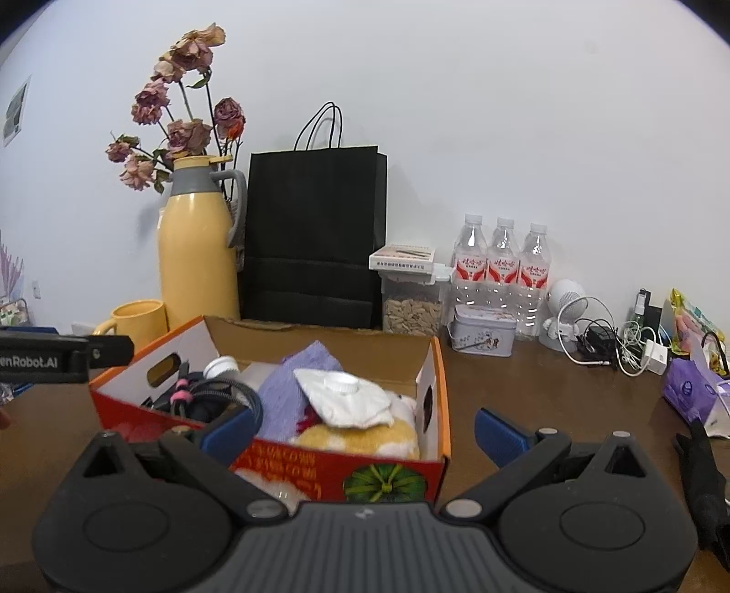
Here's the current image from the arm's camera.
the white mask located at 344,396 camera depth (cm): 26.8
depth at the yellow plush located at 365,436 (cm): 24.7
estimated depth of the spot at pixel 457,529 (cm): 5.0
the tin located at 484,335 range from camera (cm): 53.3
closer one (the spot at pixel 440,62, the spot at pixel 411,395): spot at pixel 411,395
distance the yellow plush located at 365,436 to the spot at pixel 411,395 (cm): 17.5
